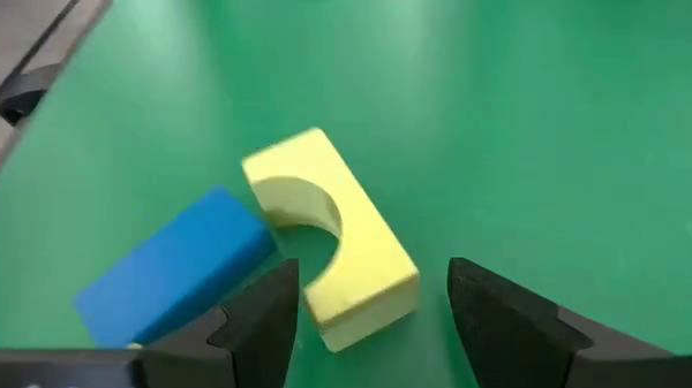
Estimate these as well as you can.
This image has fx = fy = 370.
**Should someone behind the camera, looking the same way, grab the blue bar block at 171,267 with their right or left hand to avoid reaching across their body?**
left

**Stitching this image onto the left end of a panorama, would the blue bar block at 171,267 sit nearer the stitch line than the far edge?**
no

